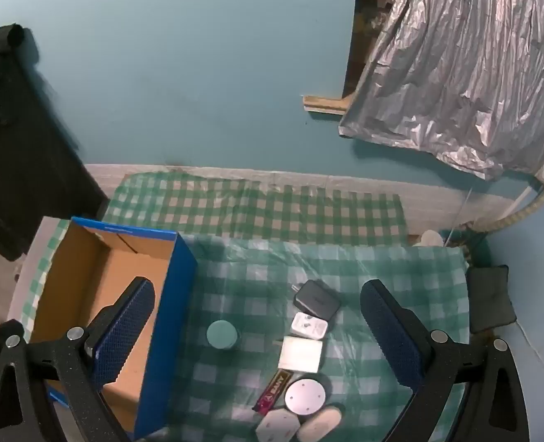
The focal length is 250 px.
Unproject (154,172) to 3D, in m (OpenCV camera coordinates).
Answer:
(-0.472, -0.195, 0.936)

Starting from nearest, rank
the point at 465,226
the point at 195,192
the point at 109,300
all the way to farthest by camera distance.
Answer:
1. the point at 109,300
2. the point at 195,192
3. the point at 465,226

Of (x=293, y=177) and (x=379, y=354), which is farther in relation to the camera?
(x=293, y=177)

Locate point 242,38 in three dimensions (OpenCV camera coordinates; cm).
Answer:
(-6.3, -42.4, 48.0)

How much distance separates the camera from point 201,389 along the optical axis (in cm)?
31.1

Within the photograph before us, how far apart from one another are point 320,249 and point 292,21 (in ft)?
1.596

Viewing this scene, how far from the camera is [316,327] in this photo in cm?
32.3

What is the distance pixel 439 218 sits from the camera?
98.8 cm

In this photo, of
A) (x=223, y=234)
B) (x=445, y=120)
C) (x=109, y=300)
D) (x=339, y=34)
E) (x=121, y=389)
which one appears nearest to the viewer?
(x=121, y=389)

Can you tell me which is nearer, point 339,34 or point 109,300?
point 109,300

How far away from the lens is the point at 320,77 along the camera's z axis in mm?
556

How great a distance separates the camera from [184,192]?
35.76 inches

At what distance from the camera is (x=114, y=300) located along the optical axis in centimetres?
37.6

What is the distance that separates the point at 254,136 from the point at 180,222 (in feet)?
1.287

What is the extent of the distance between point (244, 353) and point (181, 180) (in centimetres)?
74.2

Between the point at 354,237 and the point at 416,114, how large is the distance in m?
0.435

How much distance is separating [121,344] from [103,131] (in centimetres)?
97.0

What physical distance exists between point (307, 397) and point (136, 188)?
93.6cm

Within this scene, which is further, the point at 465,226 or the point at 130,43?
the point at 465,226

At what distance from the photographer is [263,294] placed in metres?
0.395

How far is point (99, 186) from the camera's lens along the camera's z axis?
107.5 cm

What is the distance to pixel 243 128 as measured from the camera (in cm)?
73.0

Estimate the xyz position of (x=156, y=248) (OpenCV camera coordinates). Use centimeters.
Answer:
(-18.9, 4.6, 38.5)
